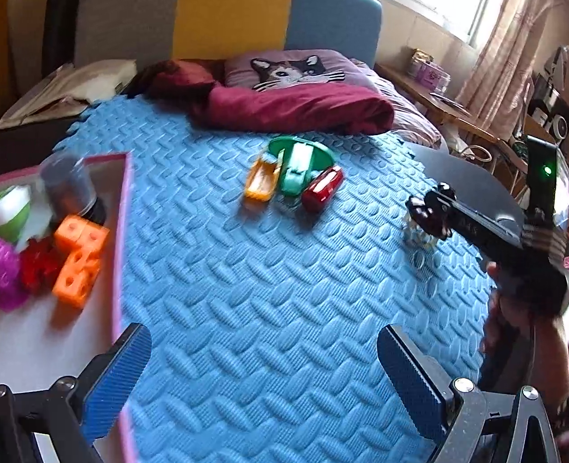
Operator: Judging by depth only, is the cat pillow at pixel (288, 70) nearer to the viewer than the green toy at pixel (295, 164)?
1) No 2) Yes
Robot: 1
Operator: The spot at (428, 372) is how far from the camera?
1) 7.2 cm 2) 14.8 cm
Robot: 1
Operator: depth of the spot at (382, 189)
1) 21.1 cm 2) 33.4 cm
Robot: 2
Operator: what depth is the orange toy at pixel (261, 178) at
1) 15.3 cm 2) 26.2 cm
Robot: 2
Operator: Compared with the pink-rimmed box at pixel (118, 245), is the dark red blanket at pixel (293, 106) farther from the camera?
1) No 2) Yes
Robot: 2
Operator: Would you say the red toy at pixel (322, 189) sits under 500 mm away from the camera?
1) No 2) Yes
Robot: 2
